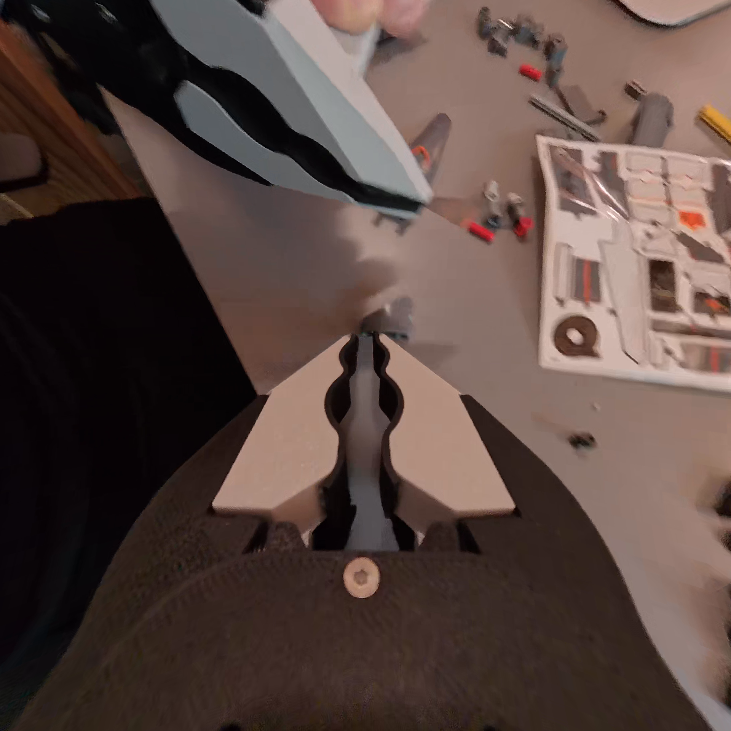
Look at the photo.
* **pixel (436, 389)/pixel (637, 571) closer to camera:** Pixel (436, 389)
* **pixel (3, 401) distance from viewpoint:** 6.7 inches
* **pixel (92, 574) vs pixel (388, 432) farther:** Pixel (92, 574)
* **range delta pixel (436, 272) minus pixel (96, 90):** -31.2 inches
